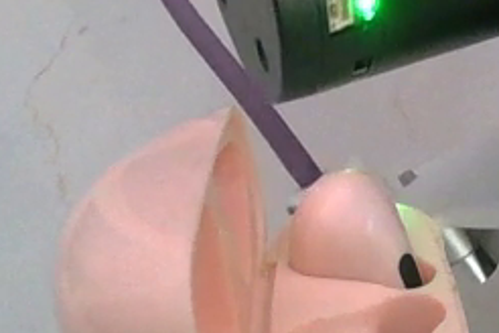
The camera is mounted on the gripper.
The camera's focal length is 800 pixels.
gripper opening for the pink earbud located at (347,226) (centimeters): 1.2
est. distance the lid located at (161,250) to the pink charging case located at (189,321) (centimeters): 0.7
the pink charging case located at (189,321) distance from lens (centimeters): 6.0
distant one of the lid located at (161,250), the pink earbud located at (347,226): pink earbud
